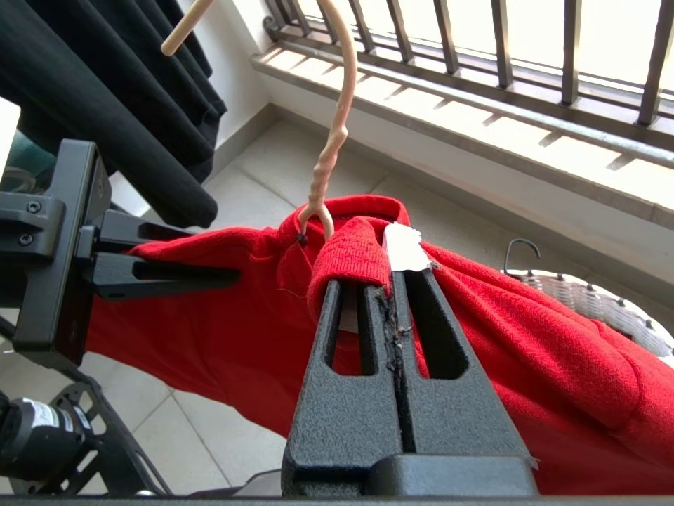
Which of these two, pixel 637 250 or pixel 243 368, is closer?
pixel 243 368

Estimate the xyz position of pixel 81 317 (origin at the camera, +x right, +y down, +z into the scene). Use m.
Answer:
(-0.127, 0.032, 0.225)

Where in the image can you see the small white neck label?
(405, 247)

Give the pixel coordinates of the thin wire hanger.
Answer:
[330, 140]

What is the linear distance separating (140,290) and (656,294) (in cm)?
95.0

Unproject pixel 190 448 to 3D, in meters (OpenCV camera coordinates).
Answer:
(-0.345, 0.463, 1.070)

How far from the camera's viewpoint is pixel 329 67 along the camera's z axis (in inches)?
48.97

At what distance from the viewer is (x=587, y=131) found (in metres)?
0.79

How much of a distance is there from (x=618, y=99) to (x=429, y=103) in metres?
0.38

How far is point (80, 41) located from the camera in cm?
55.3

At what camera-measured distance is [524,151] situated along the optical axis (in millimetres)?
836

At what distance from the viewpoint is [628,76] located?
73.0 cm

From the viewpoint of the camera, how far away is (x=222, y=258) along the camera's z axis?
0.22 metres

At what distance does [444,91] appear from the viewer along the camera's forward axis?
0.98 metres

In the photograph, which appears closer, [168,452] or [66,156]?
[66,156]

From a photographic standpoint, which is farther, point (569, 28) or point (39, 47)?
point (569, 28)

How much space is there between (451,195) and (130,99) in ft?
2.63

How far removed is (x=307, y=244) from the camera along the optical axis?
0.19 metres

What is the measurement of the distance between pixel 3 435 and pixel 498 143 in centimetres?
88.1
